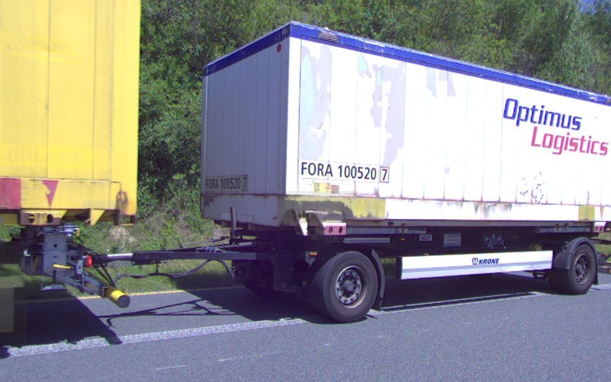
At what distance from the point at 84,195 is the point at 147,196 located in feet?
1.95

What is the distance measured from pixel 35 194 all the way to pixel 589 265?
30.8 ft

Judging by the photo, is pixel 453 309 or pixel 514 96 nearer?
pixel 453 309

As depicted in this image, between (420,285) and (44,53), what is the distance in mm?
5389

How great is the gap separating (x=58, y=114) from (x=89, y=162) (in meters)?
0.49

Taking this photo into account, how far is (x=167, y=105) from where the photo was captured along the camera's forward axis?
5317 mm

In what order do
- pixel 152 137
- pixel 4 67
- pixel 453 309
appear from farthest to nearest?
pixel 453 309, pixel 152 137, pixel 4 67

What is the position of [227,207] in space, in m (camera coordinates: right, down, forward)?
(-0.86, 0.18, 5.72)

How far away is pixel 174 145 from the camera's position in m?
5.35

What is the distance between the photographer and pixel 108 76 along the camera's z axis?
4.99m

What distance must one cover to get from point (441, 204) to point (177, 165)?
3.85 metres

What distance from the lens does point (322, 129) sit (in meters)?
7.23

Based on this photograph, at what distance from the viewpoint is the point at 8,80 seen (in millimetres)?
4485

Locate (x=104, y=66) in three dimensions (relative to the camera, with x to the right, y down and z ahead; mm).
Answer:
(-1905, -1131, 4949)

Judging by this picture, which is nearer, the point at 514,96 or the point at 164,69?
the point at 164,69

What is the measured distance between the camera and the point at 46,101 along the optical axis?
4.69m

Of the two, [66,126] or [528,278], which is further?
[528,278]

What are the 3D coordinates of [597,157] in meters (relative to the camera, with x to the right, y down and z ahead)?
(5.22, -0.57, 9.76)

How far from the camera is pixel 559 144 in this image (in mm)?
9021

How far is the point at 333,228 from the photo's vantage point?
25.0 feet

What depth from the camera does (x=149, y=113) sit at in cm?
522

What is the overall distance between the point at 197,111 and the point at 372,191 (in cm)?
247

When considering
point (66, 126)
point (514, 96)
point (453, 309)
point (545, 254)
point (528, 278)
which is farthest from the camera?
point (528, 278)
